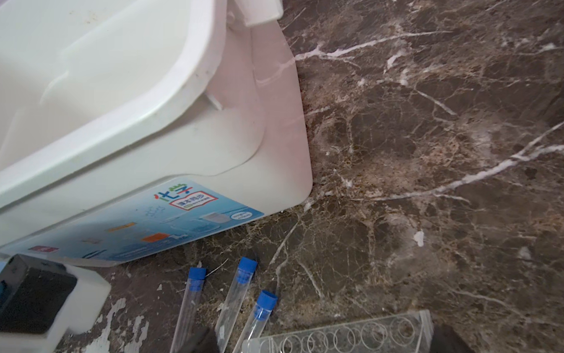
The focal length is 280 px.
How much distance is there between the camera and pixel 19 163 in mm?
151

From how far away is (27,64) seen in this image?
1.171ft

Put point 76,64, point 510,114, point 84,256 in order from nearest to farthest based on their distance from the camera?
point 510,114 < point 84,256 < point 76,64

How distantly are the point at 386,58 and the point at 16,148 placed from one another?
39.6 centimetres

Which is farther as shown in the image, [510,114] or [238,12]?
[510,114]

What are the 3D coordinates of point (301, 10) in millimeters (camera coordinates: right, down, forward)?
(28, -207, 379)

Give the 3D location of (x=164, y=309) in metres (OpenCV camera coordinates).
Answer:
(-0.116, 0.126, 0.304)

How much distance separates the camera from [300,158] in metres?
0.241

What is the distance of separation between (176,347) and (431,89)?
1.080 feet

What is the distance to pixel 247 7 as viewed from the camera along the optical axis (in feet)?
0.542

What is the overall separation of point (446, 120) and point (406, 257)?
11.7 cm

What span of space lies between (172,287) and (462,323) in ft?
0.887

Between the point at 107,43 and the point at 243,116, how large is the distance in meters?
0.264

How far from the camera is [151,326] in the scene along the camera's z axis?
0.304 m

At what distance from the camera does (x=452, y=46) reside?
0.820ft

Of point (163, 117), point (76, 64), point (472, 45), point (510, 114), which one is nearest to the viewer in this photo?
point (163, 117)

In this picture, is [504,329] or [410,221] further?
[410,221]

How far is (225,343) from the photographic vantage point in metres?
0.253

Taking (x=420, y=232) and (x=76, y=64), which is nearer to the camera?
(x=420, y=232)

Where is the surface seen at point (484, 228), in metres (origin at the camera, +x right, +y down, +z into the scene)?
(0.147, 0.035, 0.186)

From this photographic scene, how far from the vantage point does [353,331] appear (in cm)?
20.5

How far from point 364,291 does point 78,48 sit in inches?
14.81

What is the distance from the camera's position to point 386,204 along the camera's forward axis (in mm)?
228
